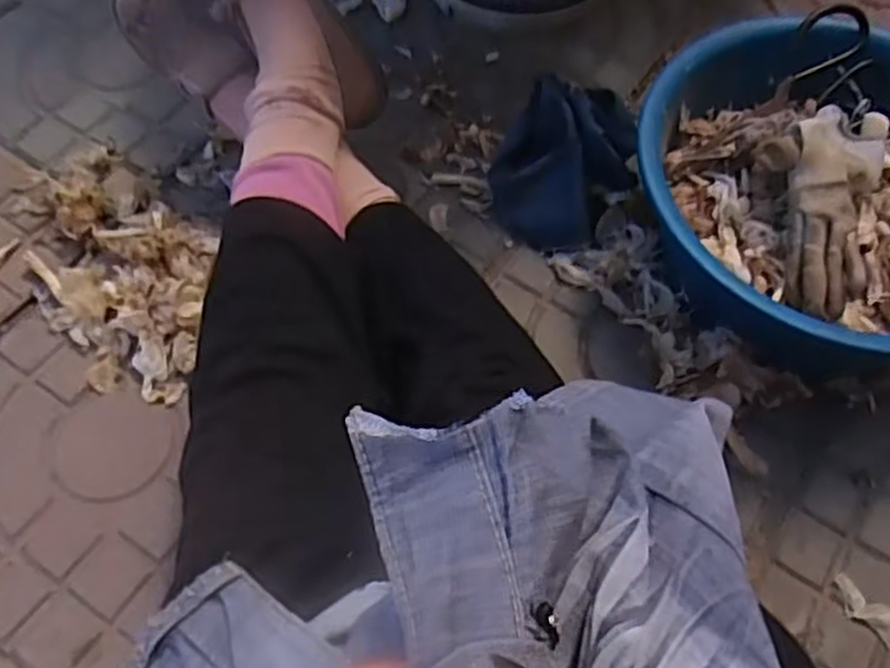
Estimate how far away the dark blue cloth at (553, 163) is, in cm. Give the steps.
Edges: (550, 73), (550, 252)
True span ≈ 16.2 cm
Span in pixels = 252 - 73 = 179 px
Focal length ≈ 780 px
Depth = focal length · true span / span in pixels = 780 · 16.2 / 179 = 70.6 cm
